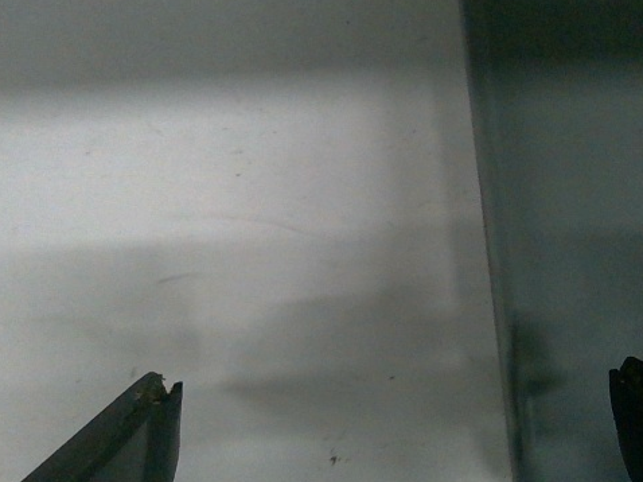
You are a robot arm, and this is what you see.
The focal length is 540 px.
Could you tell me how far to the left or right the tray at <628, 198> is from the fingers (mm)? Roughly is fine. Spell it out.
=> Right: fifty-four millimetres.
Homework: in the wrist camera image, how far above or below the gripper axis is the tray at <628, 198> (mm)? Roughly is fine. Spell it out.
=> Up: twenty-two millimetres.
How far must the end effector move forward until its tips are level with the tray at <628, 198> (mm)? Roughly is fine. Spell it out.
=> Thirty-six millimetres.
